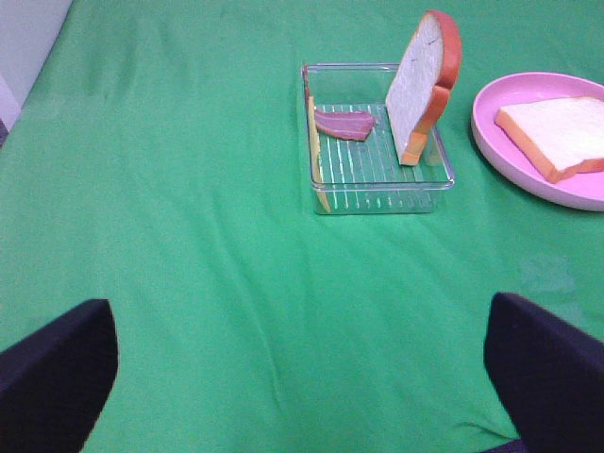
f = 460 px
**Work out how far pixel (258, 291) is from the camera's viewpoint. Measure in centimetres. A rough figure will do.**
40 centimetres

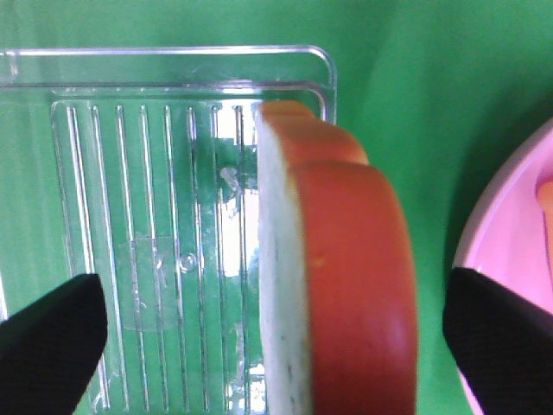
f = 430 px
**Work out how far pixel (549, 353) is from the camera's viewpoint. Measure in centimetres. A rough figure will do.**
8 centimetres

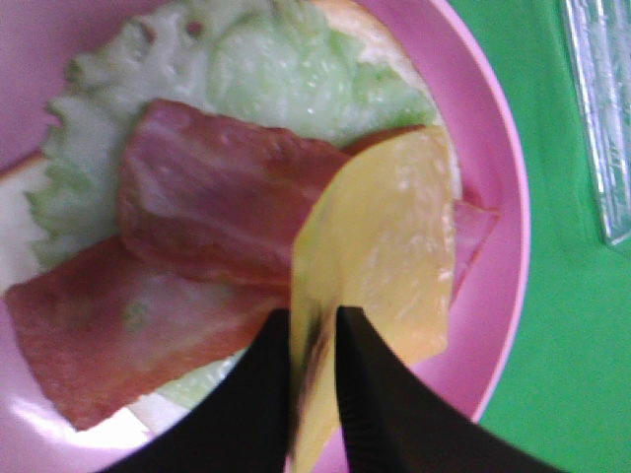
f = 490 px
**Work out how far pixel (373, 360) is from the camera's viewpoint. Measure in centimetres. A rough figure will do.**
9 centimetres

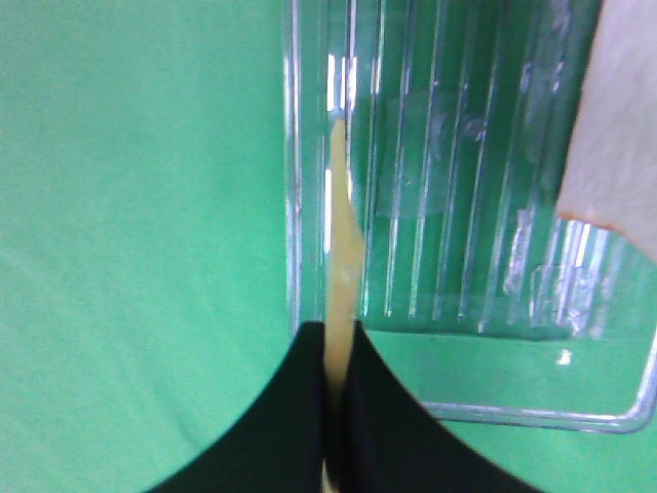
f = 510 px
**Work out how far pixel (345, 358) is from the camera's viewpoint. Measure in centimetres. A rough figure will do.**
10 centimetres

